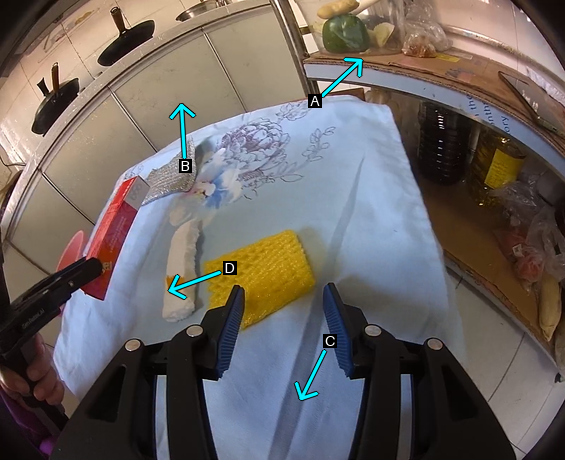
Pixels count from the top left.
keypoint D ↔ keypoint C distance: 0.127 metres
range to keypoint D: 0.156 metres
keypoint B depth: 0.644 metres
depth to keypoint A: 0.268 metres
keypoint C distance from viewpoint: 0.096 metres
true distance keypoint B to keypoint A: 0.661 metres
